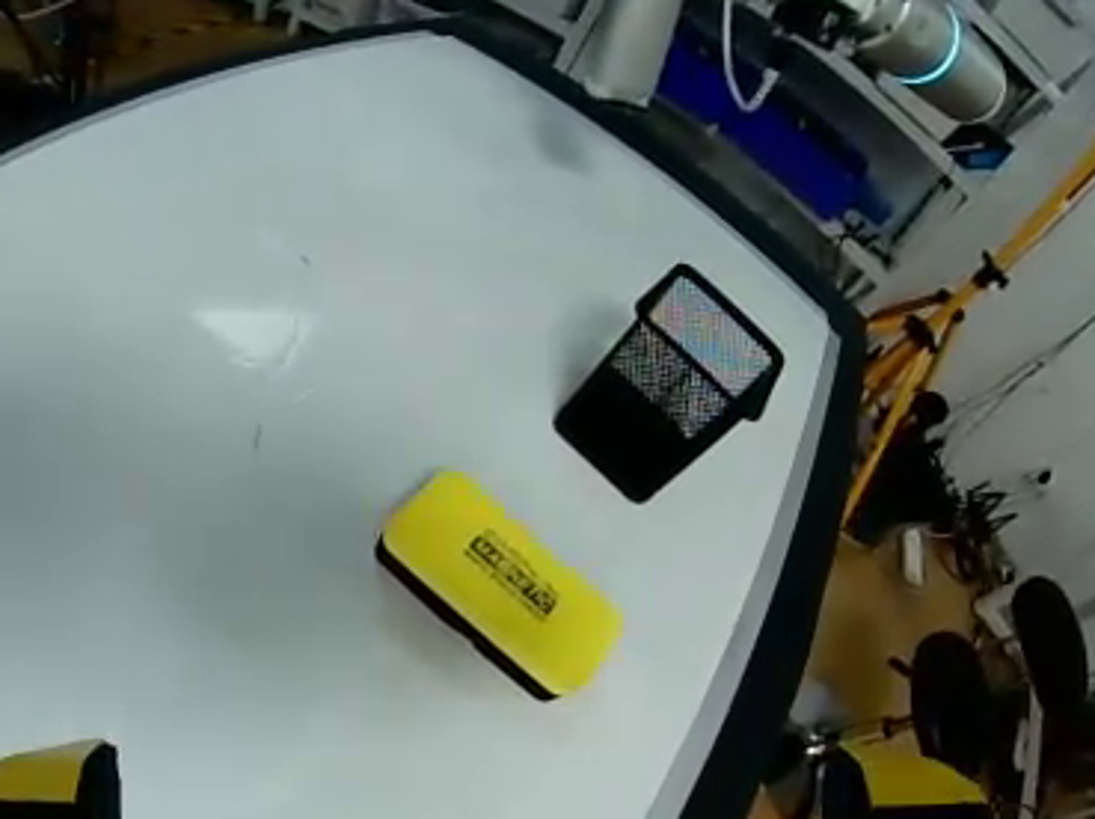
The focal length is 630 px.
Operator: How long is it, the yellow eraser (millimeters)? Leave out the unit.
Robot: 110
